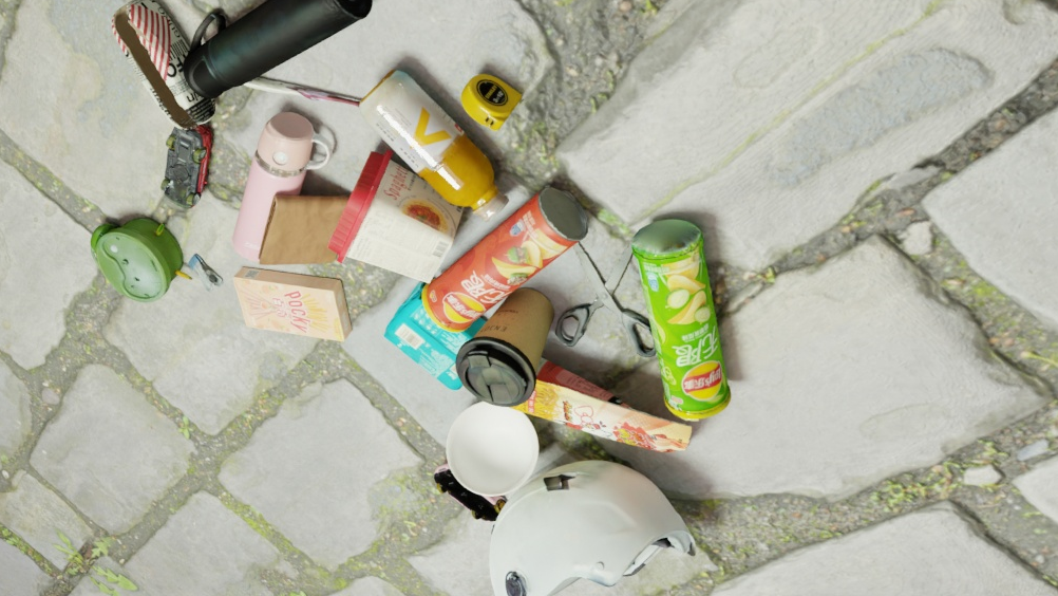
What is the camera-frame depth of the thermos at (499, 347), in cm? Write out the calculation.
Opposite edges: (524, 288), (490, 404)
Actual size across the line of sight ≈ 13.7 cm
Size in pixels = √((524 − 490)² + (404 − 288)²) = 121 px
Focal length ≈ 970 px
Distance from the camera = focal length × actual size / size in pixels = 970 × 13.7 / 121 = 109.8 cm
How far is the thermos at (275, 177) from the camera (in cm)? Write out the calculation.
Opposite edges: (309, 120), (234, 248)
Actual size across the line of sight ≈ 18.1 cm
Size in pixels = √((309 − 234)² + (248 − 120)²) = 148 px
Distance from the camera = focal length × actual size / size in pixels = 970 × 18.1 / 148 = 118.6 cm
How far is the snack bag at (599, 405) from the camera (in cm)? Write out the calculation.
Opposite edges: (536, 381), (685, 449)
Actual size across the line of sight ≈ 19.1 cm
Size in pixels = √((685 − 536)² + (449 − 381)²) = 164 px
Distance from the camera = focal length × actual size / size in pixels = 970 × 19.1 / 164 = 113.0 cm
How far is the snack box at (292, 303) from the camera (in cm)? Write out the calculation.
Opposite edges: (236, 295), (348, 310)
Actual size across the line of sight ≈ 15.1 cm
Size in pixels = √((348 − 236)² + (310 − 295)²) = 113 px
Distance from the camera = focal length × actual size / size in pixels = 970 × 15.1 / 113 = 129.6 cm
